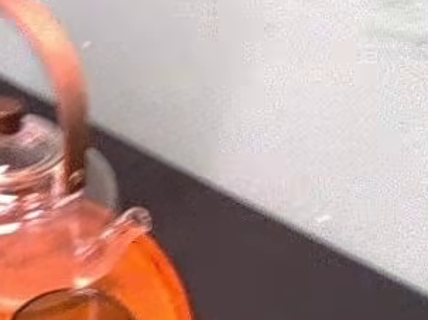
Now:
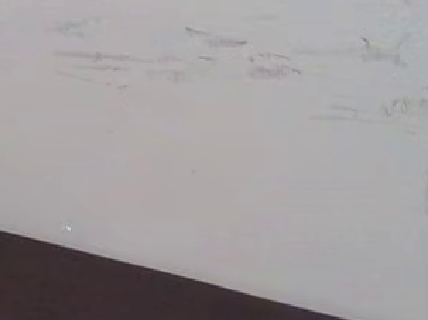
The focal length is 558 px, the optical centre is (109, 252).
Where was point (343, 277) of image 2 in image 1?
out of view
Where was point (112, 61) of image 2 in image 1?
out of view
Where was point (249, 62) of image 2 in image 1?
out of view
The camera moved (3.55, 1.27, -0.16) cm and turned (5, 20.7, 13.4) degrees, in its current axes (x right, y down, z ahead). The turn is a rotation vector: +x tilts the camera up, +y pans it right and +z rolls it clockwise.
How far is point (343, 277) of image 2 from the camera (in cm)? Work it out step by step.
Match in image 1: out of view, so can't triangulate
Depth ≈ 39.6 cm
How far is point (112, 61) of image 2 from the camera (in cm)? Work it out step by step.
Match in image 1: out of view, so can't triangulate
Depth ≈ 38.7 cm
